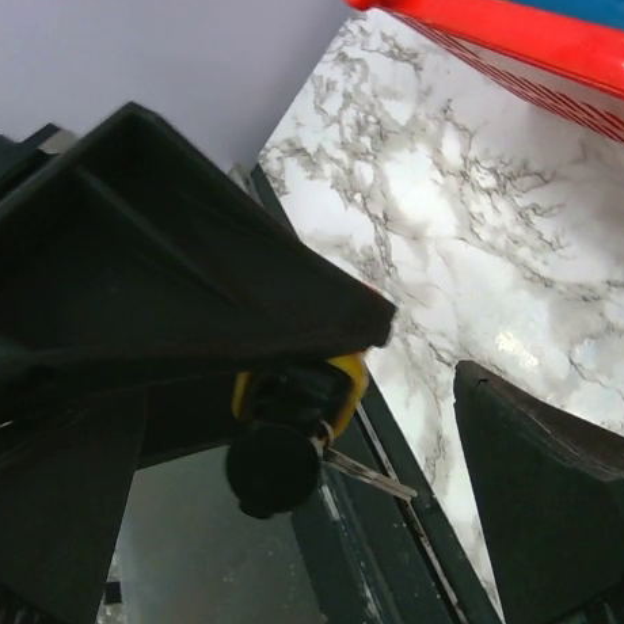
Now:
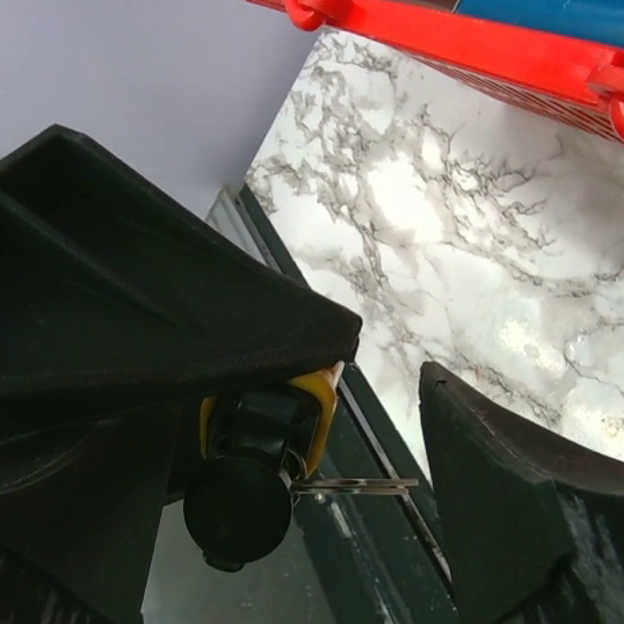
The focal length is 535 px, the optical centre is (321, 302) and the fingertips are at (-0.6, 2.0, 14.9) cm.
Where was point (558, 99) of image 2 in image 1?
[608, 99]
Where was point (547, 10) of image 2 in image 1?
[604, 11]
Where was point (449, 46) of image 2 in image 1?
[508, 35]
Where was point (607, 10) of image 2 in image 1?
out of view
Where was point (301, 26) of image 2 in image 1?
[355, 5]
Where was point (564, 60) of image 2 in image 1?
out of view
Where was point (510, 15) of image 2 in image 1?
[570, 11]
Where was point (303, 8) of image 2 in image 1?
out of view
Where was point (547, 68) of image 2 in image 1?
[611, 64]
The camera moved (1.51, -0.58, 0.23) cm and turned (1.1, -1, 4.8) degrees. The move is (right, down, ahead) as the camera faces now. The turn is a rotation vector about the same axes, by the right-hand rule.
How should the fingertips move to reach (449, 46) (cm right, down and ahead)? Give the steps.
Match in image 1: (508, 35)
Lens distortion: small
Corrected for the turn = (508, 35) rotated by (-1.1, 1, -4.8) degrees = (494, 31)
Shift in x = 494 - 449 = 45 px
Pixels from centre = 494 - 321 = 173 px
Depth = (focal length * move right - pixels from centre * move ahead) / shift = (535 * 1.51 - 173 * 0.23) / 45 = (807.85 - 39.79) / 45 = 768.06 / 45 = 17.1 cm
Right of the camera ~ 4.2 cm
Down from the camera ~ -8.3 cm
Offset = (right, down, depth) - fingertips = (4.2, -8.3, 17.1) - (-0.6, 2.0, 14.9) = (4.8, -10.3, 2.2) cm
Would closing now pinch that exact spot? no
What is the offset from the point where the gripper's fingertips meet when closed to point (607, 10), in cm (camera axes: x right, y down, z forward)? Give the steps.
Match in image 1: out of view, so can't triangulate
Estimated depth ~ 17.3 cm
Right of the camera ~ 9.4 cm
Down from the camera ~ -9.6 cm
Offset = (right, down, depth) - fingertips = (9.4, -9.6, 17.3) - (-0.6, 2.0, 14.9) = (10.0, -11.6, 2.4) cm
Would closing now pinch that exact spot? no
